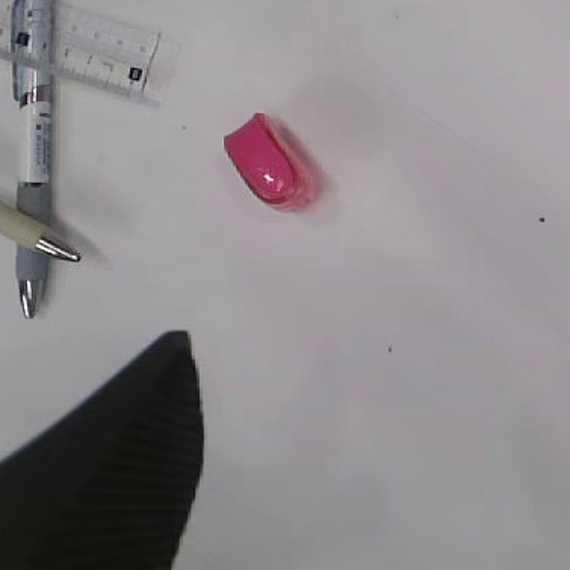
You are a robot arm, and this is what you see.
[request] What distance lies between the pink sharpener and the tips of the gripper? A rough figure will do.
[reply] 16cm
